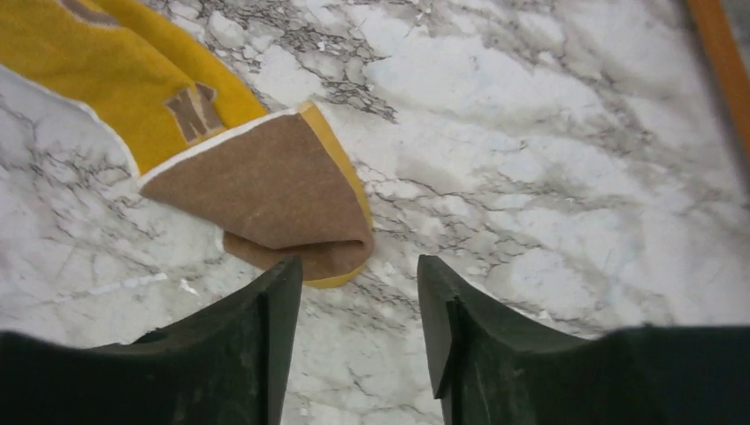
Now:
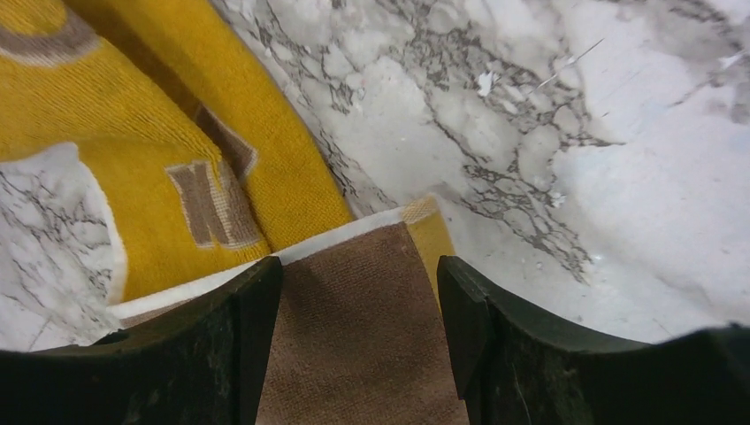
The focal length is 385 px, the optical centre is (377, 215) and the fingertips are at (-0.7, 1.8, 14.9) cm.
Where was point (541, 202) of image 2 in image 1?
[363, 90]
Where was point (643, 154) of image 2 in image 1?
[401, 58]
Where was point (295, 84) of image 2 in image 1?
[230, 65]
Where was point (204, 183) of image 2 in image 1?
[187, 101]
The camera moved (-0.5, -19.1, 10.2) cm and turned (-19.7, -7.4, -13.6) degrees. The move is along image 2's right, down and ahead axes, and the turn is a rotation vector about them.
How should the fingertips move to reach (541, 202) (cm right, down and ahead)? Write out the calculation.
In image 1: (363, 90)
Lens distortion: small
With the camera's turn undone = (363, 90) rotated by (19.7, 7.4, 13.6) degrees = (469, -77)
Disparity in y = -77 - 202 = -279 px
Pixels from centre = -77 - 215 = -292 px
Depth = (focal length * move down - pixels from centre * move ahead) / disparity = (385 * (-19.1) - (-292) * 10.2) / (-279) = (-7353.5 - (-2978.4)) / (-279) = -4375.1 / (-279) = 15.7 cm
Right of the camera = (x - centre x) * depth / focal length = (541 - 377) * 15.7 / 385 = 6.7 cm
Down from the camera = (y - centre y) * depth / focal length = (202 - 215) * 15.7 / 385 = -0.5 cm
Offset = (right, down, depth) - fingertips = (6.7, -0.5, 15.7) - (-0.7, 1.8, 14.9) = (7.4, -2.3, 0.8) cm
Between the fingers? no
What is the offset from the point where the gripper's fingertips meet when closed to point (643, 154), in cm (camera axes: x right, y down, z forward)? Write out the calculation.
In image 1: (401, 58)
Lens distortion: small
With the camera's turn undone = (401, 58) rotated by (19.7, 7.4, 13.6) degrees = (529, -115)
Disparity in y = -115 - 154 = -269 px
Pixels from centre = -115 - 215 = -330 px
Depth = (focal length * move down - pixels from centre * move ahead) / disparity = (385 * (-19.1) - (-330) * 10.2) / (-269) = (-7353.5 - (-3366)) / (-269) = -3987.5 / (-269) = 14.8 cm
Right of the camera ≈ 10.4 cm
Down from the camera ≈ -2.4 cm
Offset = (right, down, depth) - fingertips = (10.4, -2.4, 14.8) - (-0.7, 1.8, 14.9) = (11.1, -4.2, -0.1) cm
Between the fingers? no
